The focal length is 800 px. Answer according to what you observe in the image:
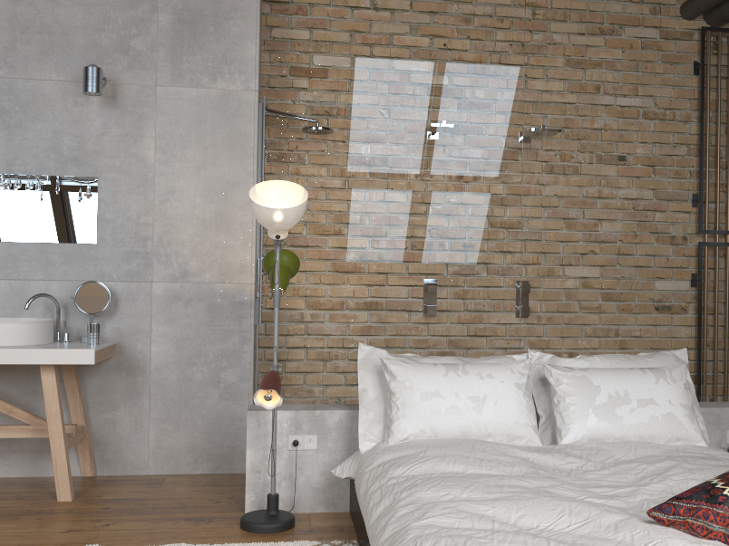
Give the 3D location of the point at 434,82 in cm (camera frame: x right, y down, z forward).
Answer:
(37, -100, 420)

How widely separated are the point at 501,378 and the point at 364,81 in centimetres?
168

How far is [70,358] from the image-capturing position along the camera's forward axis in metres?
4.06

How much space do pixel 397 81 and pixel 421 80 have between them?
13 centimetres

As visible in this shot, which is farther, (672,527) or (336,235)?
(336,235)

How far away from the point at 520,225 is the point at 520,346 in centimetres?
64

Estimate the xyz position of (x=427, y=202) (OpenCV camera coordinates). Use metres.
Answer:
(0.33, -0.37, 4.19)

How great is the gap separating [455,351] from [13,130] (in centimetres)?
275

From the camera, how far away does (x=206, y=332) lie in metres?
4.69

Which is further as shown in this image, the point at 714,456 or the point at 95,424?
the point at 95,424

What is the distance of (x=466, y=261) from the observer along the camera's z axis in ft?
13.8

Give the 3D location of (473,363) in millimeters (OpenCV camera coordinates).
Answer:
(511, 424, 3742)

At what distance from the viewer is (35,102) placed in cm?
461

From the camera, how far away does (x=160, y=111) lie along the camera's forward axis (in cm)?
467

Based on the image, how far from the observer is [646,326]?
170 inches

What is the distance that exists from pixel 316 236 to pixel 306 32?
1.05 m

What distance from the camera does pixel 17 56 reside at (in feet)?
15.1

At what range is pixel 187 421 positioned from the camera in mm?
4674

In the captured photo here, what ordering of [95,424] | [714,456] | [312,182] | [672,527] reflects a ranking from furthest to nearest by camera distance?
[95,424]
[312,182]
[714,456]
[672,527]

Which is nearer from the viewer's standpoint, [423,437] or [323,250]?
[423,437]

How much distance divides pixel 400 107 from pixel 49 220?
208 centimetres

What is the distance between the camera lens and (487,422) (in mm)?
3557

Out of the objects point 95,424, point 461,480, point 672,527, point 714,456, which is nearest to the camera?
point 672,527
